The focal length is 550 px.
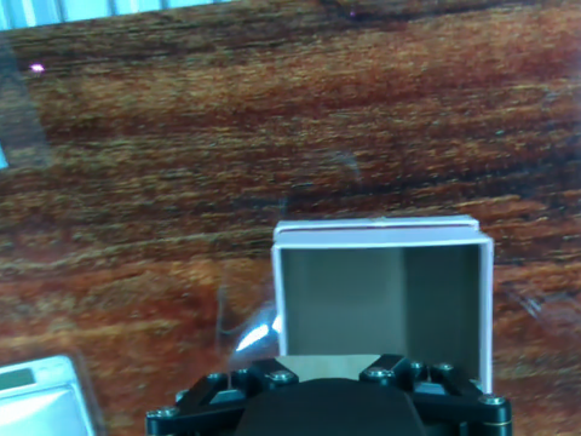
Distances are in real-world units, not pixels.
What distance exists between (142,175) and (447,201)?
24.6 centimetres

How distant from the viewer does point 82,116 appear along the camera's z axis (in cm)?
44.5

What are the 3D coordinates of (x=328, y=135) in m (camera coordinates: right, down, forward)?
(0.030, -0.066, 0.434)

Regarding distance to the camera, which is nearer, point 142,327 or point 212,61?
point 212,61

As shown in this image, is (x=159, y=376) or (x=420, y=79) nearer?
(x=420, y=79)

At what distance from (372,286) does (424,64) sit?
181 mm

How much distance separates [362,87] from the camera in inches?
16.82

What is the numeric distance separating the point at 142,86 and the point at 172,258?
13.8 cm

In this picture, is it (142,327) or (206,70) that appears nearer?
(206,70)

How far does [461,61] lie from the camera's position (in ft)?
1.37

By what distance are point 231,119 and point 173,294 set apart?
15.2 centimetres

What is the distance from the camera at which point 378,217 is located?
0.44m

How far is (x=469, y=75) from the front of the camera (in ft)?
1.38

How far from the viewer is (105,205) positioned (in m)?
0.45

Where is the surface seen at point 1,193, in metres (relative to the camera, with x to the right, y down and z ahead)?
(-0.230, -0.020, 0.458)

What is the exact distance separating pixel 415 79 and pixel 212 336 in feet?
0.88

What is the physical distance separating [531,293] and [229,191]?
264 mm

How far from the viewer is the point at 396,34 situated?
41.9 centimetres

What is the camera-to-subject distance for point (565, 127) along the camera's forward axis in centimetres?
42.0

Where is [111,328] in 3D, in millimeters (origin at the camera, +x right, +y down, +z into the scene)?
(-148, 92, 469)

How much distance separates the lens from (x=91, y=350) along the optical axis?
0.47 meters
